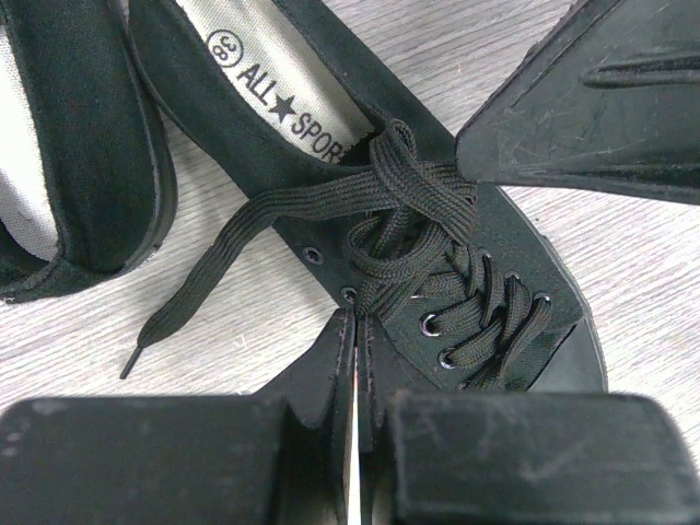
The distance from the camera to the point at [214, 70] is 145 mm.
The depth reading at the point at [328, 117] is 162 mm.
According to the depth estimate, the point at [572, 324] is 186 mm from the camera.
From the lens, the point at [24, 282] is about 118 mm away.
